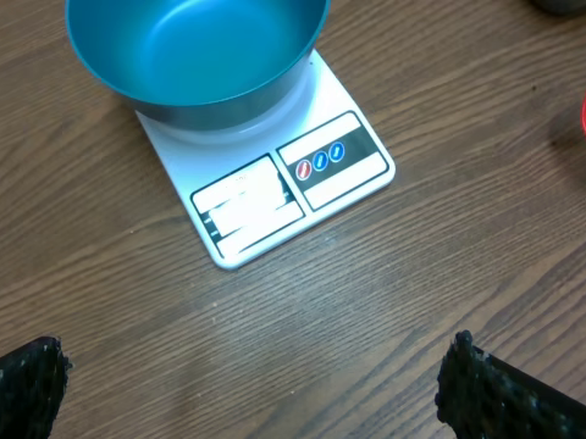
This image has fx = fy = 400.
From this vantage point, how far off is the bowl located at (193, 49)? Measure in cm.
Its depth is about 30.2 centimeters.

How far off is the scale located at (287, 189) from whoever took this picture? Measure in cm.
Around 29.3 centimeters.

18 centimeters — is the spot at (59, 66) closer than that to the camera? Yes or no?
no

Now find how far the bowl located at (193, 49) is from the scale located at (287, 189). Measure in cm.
Estimated: 13.2 centimeters.

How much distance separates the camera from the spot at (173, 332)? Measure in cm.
The depth is 27.8 centimeters.

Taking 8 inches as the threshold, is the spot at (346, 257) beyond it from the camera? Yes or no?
yes

